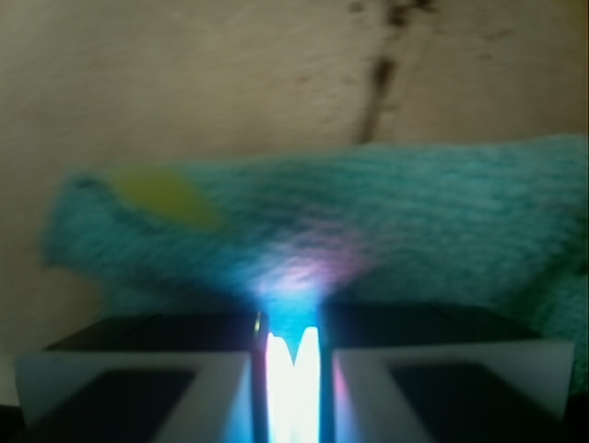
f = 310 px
<question>What's the as-the-crow-flies distance from the point at column 241, row 122 to the blue cloth at column 414, row 212? Tell me briefly.</question>
<answer>Close to 3.7cm.</answer>
<question>Distance from camera to the blue cloth at column 414, row 212: does it exceed 13cm? Write 1 for yes and 0 for no.</question>
<answer>0</answer>
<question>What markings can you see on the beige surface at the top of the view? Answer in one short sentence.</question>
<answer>There are dark, irregular spots and a dark streak on it.</answer>
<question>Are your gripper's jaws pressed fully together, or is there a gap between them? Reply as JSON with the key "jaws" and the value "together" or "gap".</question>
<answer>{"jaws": "gap"}</answer>
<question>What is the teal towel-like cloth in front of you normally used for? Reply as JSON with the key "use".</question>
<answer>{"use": "wiping or drying things"}</answer>
<question>Depth to the point at column 342, row 65, please. Tell me briefly.</question>
<answer>Approximately 5.9cm.</answer>
